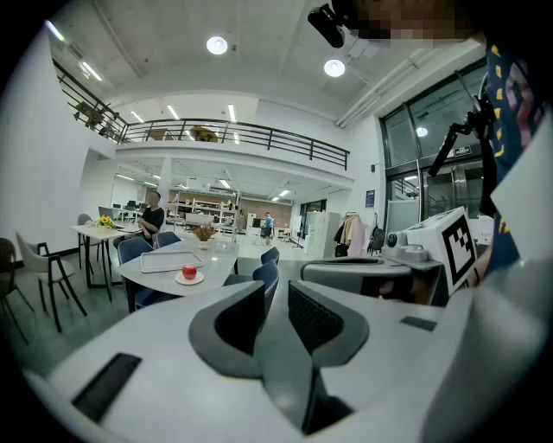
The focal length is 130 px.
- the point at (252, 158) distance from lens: 310 centimeters
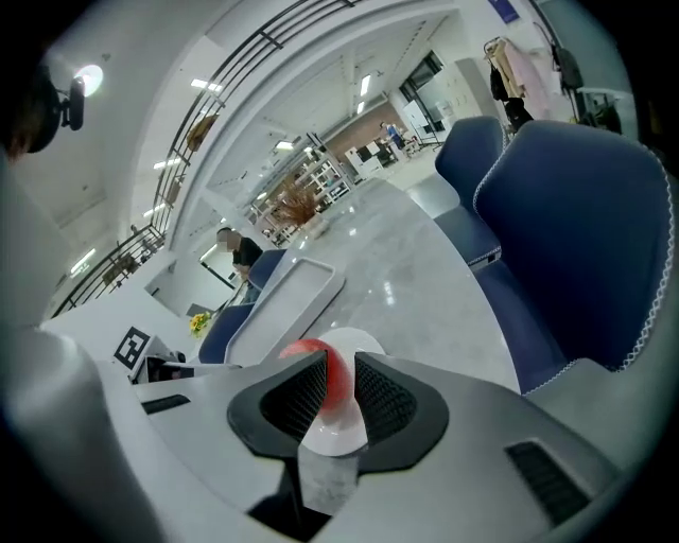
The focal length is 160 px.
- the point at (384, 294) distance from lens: 22 centimeters
